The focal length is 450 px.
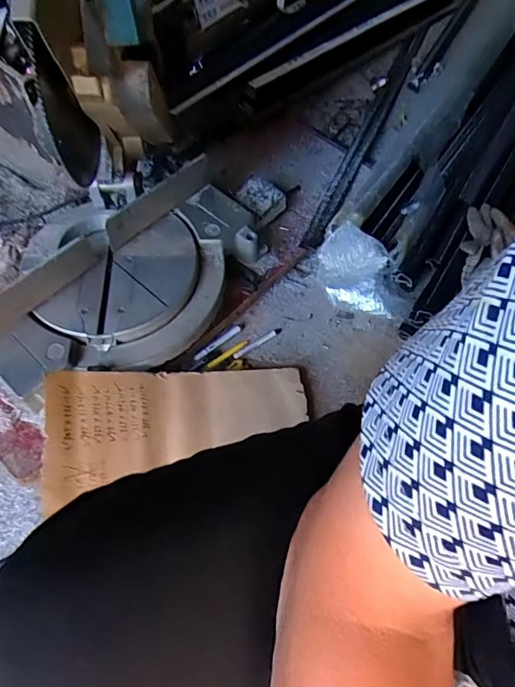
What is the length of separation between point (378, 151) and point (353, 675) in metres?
1.04

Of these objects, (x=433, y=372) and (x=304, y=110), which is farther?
(x=304, y=110)

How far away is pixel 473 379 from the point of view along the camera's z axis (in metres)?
0.14

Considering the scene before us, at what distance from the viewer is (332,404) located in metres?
0.75

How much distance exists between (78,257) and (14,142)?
471 mm

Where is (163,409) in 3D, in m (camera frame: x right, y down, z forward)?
(-0.141, 0.099, 0.678)

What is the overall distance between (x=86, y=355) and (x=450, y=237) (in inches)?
27.57

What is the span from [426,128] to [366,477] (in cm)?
93.7

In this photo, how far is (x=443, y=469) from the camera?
15.1 centimetres

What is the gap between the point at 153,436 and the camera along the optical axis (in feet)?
2.18

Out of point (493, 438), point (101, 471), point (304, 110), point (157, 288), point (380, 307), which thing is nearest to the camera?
point (493, 438)

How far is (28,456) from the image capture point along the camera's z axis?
2.141 feet

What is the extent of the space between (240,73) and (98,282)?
571 millimetres

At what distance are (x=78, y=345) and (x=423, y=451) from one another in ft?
2.02

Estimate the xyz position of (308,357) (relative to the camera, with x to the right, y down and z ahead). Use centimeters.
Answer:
(8.9, 2.5, 79.1)

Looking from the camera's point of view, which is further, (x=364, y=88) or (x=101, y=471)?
(x=364, y=88)

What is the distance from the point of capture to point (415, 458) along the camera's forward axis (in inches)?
6.33

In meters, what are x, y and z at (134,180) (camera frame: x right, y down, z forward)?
(-0.202, -0.268, 0.742)

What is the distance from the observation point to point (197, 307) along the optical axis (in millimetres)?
730

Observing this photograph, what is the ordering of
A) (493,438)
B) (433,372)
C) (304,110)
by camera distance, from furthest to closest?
(304,110) → (433,372) → (493,438)

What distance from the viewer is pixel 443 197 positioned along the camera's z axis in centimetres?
86.3

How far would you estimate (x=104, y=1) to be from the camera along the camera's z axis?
17.57 inches
